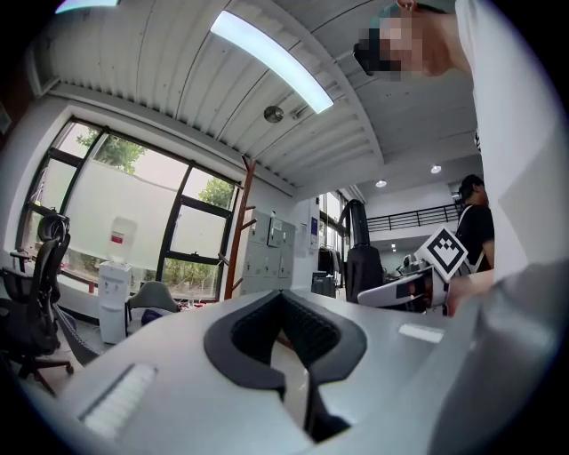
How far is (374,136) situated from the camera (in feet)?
4.409

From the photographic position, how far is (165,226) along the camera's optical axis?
62.83 inches

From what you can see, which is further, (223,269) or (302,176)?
(302,176)

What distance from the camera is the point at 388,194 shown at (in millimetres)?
6493

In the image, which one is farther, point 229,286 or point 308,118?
point 308,118

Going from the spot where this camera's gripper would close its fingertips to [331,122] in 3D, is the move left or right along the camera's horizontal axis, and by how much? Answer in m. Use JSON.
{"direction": "right", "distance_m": 0.642}

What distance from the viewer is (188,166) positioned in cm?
186.8

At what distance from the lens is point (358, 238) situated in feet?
0.777

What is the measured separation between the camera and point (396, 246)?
6153mm

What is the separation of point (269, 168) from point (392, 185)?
7.253m

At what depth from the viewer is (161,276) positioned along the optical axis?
142.5 cm

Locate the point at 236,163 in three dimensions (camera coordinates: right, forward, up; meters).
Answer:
(-0.799, 2.139, 1.087)

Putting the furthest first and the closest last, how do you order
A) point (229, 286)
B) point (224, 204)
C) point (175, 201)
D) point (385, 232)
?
point (385, 232) > point (224, 204) > point (175, 201) > point (229, 286)

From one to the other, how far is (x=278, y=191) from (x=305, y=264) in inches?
64.79

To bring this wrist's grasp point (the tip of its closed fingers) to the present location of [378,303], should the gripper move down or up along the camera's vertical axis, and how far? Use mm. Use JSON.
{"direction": "down", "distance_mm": 62}

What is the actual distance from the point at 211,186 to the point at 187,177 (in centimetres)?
44.4

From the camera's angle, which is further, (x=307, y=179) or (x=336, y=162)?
(x=307, y=179)

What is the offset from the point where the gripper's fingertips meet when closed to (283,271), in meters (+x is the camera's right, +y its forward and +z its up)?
(0.008, 1.928, -0.669)

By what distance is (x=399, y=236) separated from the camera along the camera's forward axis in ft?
18.920

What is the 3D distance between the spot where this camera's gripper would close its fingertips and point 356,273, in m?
0.156

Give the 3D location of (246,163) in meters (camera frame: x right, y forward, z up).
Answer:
(-0.190, 0.670, 0.337)

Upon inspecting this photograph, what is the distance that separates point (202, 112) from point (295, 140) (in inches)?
56.09

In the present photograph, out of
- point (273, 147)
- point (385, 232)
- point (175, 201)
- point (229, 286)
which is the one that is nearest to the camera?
point (229, 286)

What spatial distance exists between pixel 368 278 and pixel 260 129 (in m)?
2.163

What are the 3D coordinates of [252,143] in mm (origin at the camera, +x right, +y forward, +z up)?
(-492, 1972, 1347)

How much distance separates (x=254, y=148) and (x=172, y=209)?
1.637m

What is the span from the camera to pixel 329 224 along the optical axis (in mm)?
5188
